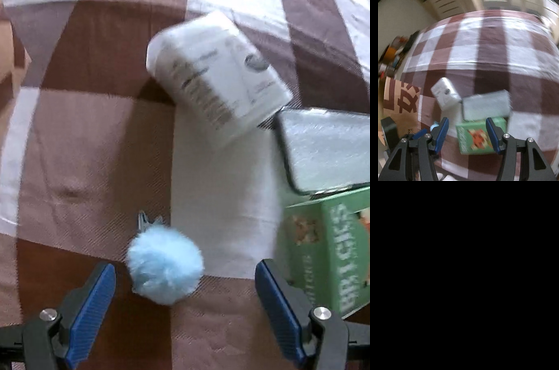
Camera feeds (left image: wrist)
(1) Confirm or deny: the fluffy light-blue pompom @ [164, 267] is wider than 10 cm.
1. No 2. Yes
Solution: 1.
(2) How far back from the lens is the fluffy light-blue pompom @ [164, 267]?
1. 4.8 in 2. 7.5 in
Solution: 1.
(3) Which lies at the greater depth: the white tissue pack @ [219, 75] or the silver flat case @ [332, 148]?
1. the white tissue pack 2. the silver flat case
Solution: 2.
